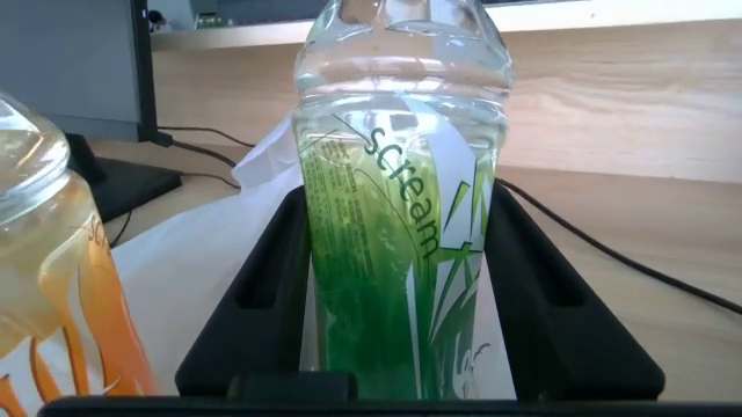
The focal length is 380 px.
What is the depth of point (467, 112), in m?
0.097
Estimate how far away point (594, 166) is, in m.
0.402
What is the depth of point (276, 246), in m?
0.102
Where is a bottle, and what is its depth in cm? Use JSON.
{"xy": [402, 70], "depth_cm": 9.2}
